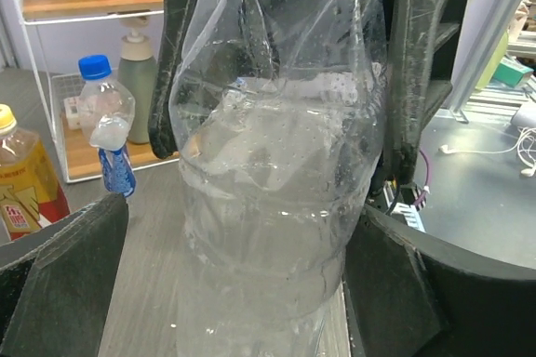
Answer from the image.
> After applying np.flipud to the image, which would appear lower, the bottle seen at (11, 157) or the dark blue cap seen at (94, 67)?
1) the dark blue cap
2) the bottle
1
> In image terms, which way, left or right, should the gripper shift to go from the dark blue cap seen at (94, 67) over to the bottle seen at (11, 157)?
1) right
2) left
2
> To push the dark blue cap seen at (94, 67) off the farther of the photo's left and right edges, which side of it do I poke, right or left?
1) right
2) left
2
